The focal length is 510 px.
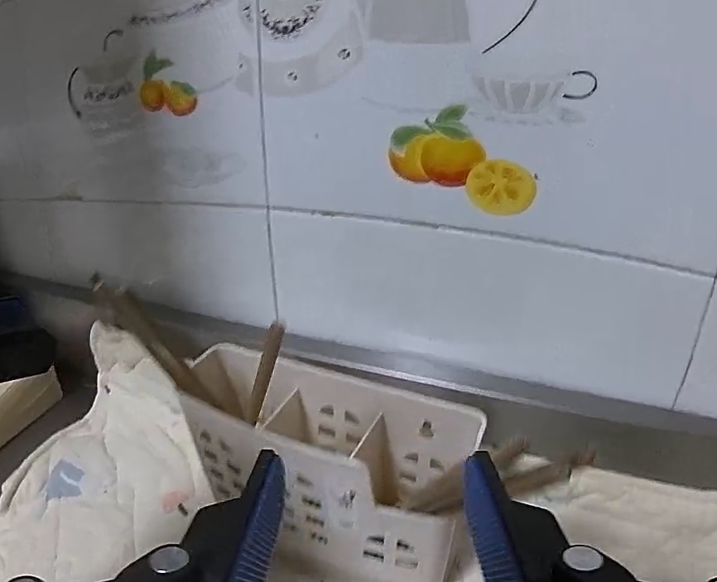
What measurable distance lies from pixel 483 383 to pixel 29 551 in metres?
0.406

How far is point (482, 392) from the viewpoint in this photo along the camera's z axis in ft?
1.178

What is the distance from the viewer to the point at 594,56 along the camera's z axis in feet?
0.844

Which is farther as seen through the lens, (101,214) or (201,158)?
(101,214)

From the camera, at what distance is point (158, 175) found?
1.383 feet

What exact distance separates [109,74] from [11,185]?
0.249 m

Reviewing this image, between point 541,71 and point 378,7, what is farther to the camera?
point 378,7

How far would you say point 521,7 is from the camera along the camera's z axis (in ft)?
0.859

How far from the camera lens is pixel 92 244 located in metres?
0.497

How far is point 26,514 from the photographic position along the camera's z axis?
35.8cm

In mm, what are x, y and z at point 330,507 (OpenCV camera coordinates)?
(-17, 128, 284)

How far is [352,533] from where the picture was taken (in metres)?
0.290

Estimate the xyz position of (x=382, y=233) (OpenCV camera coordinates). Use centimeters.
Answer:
(1.7, -4.1, 36.3)

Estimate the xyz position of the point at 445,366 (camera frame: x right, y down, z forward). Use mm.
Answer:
(66, 58, 385)

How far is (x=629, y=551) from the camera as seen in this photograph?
317 mm

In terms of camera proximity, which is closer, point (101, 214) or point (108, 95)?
point (108, 95)

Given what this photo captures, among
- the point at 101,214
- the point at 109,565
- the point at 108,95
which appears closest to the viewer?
the point at 109,565

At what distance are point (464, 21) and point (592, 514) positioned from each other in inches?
14.18

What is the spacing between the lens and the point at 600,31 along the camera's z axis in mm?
250

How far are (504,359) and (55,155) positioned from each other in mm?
490

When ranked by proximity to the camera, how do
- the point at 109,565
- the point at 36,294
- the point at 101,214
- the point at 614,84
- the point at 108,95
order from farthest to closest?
1. the point at 36,294
2. the point at 101,214
3. the point at 108,95
4. the point at 109,565
5. the point at 614,84

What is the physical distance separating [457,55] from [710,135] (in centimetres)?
16.5

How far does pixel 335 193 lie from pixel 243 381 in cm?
15.0
